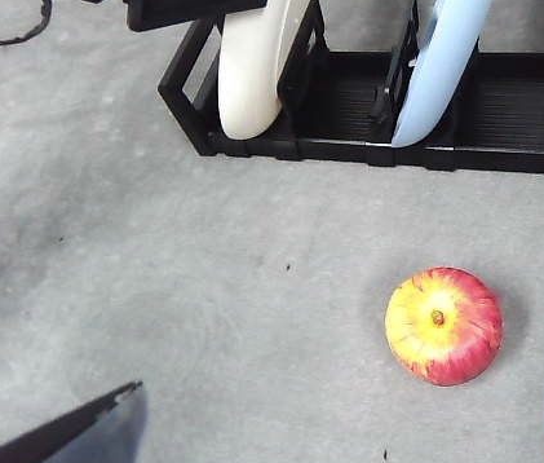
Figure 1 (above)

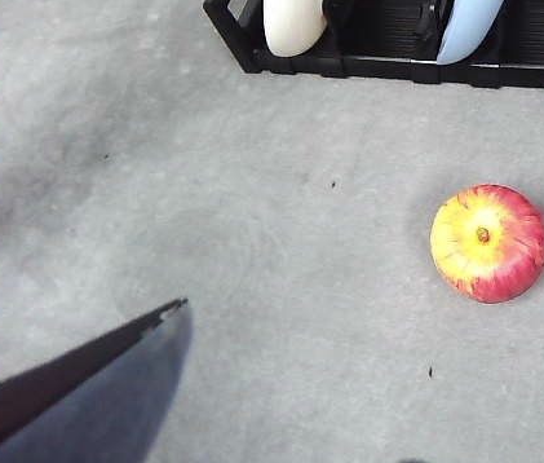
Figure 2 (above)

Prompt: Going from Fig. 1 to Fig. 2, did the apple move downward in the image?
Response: No.

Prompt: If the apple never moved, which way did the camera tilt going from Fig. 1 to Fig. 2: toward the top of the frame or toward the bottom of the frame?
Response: Toward the bottom of the frame.

